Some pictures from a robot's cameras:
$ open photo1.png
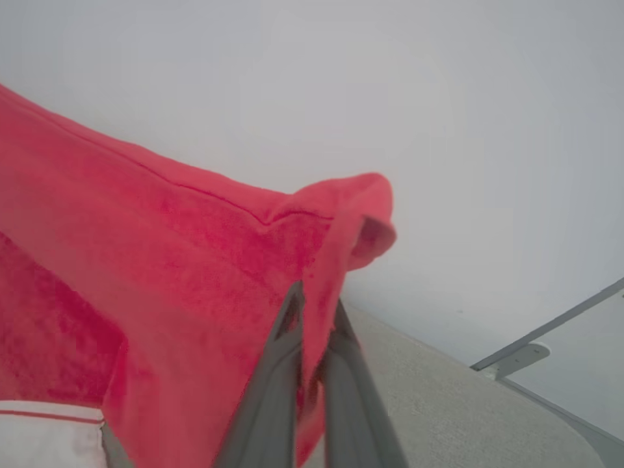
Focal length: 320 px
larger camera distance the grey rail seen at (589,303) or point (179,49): The grey rail seen at (589,303).
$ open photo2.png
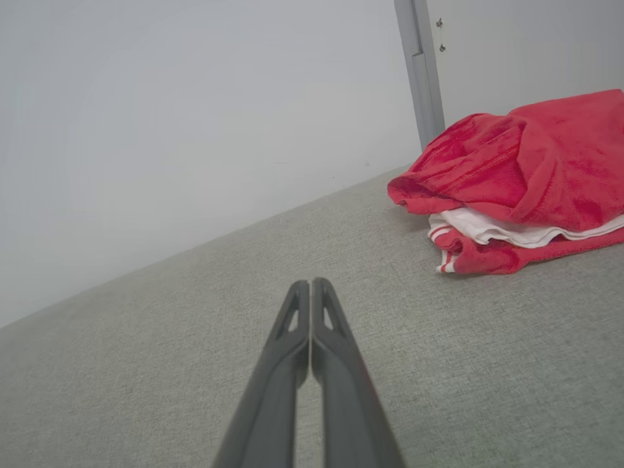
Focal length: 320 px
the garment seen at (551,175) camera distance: 8.7 in.
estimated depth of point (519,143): 9.6 in.
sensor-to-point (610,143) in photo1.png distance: 13.3 in.
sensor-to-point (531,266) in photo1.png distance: 18.5 in.
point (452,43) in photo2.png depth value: 22.1 in.
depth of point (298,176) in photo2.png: 23.9 in.
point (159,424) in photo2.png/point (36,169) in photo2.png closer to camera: Point (159,424) in photo2.png.
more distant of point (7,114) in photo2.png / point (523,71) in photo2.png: Point (523,71) in photo2.png.
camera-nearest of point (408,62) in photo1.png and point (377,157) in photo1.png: Point (408,62) in photo1.png.
